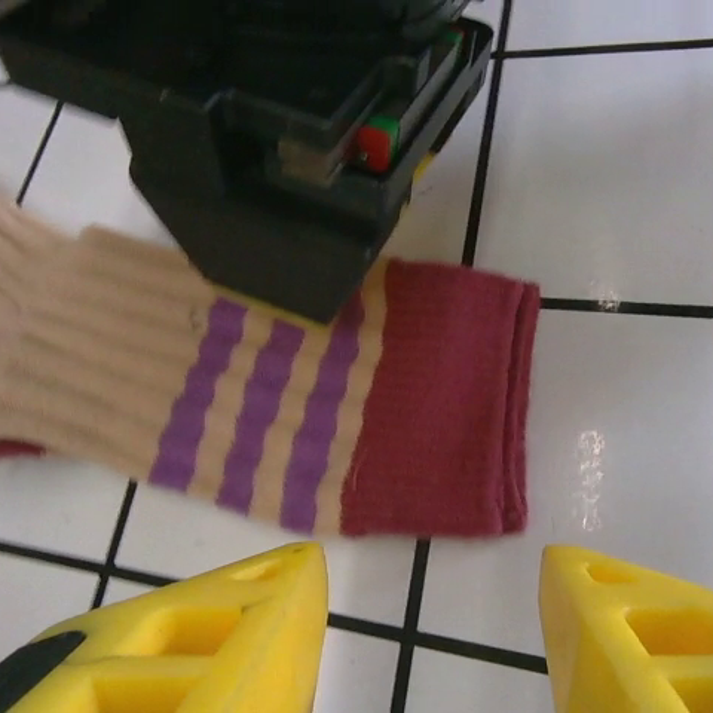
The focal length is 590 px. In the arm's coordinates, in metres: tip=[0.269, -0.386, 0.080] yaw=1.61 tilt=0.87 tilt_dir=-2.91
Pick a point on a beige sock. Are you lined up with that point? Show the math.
Beige sock: at (323, 416)
Spot straight below the gripper: (489, 584)
Gap right in the picture ~ -0.050 m
Gap up in the picture ~ 0.049 m
Picture right, in the arm's axes = (cos(yaw), sin(yaw)) = (cos(1.61), sin(1.61)) = (-0.039, 0.999)
Picture up, in the arm's axes = (-sin(yaw), cos(yaw)) = (-0.999, -0.039)
Move = gap right * picture right + gap up * picture up = -0.050 * (-0.039, 0.999) + 0.049 * (-0.999, -0.039) = (-0.047, -0.052) m
Target = tip + move = (0.269, -0.386) + (-0.047, -0.052) = (0.222, -0.438) m
Distance to move = sqrt((-0.047)**2 + (-0.052)**2) = 0.070 m
Lined up (within 0.02 m)? 0.070 >= 0.02, so no
